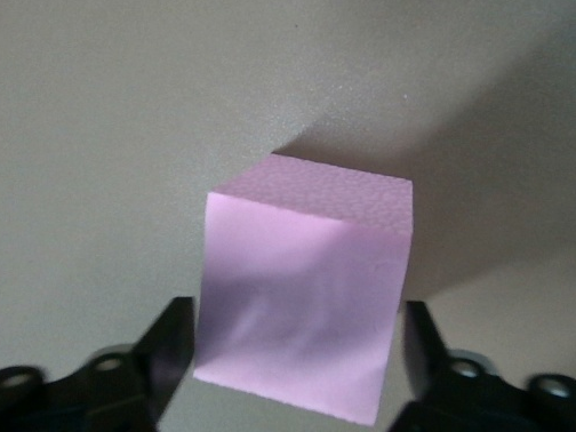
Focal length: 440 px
Is the gap between the fingertips and the pink-crimson block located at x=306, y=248 smaller than 2.1cm?
=> no
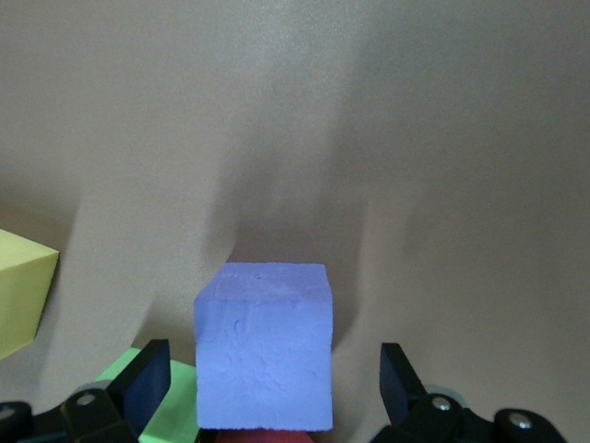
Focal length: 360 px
Is the gap between the fingertips and the yellow block located at x=28, y=262 smaller than 6cm?
=> no
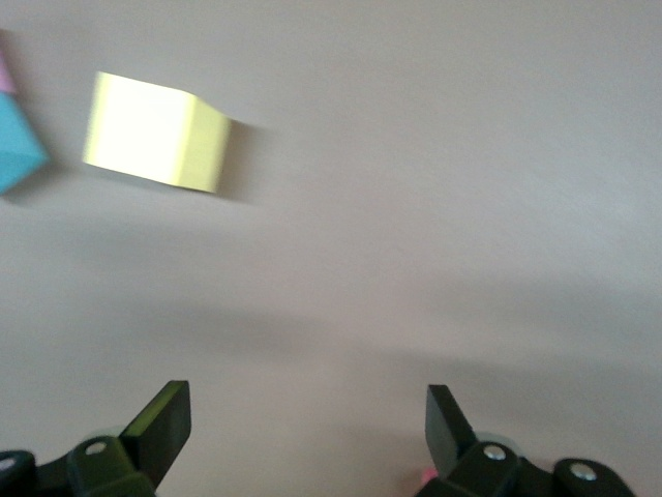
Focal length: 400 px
Is the gap between the fingertips and the light blue block located at x=24, y=155 smaller than 50cm?
=> yes
